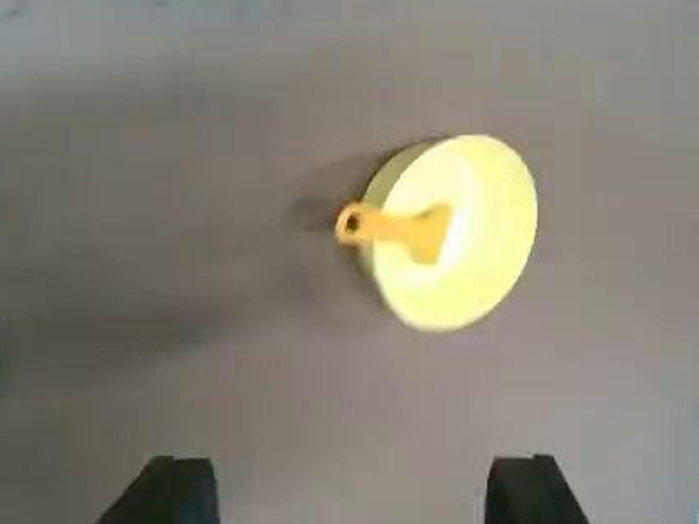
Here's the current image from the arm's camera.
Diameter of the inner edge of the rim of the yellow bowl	0.112 metres
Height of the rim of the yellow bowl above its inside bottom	0.043 metres
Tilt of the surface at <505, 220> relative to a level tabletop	72°
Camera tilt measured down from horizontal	57°
